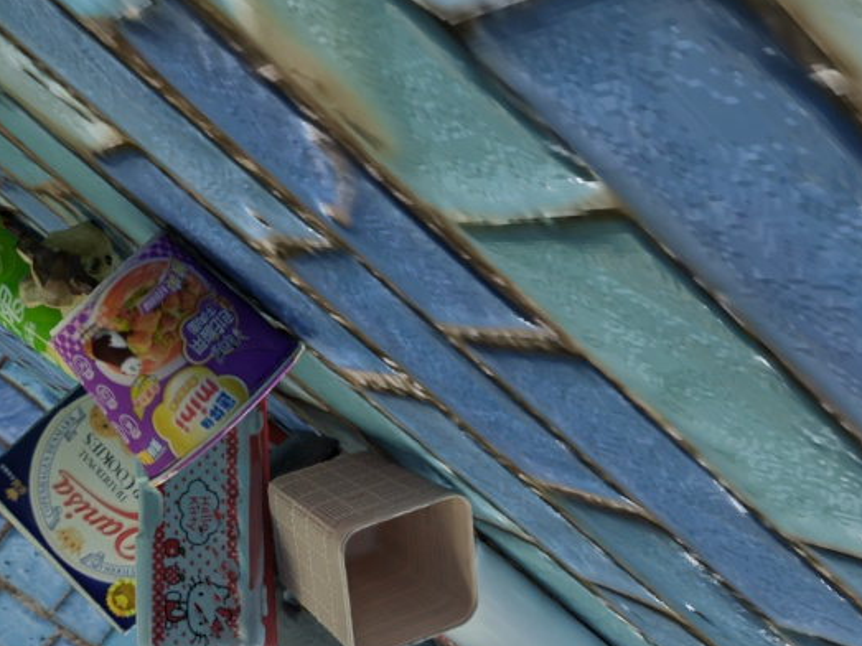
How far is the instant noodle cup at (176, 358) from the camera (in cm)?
79.8
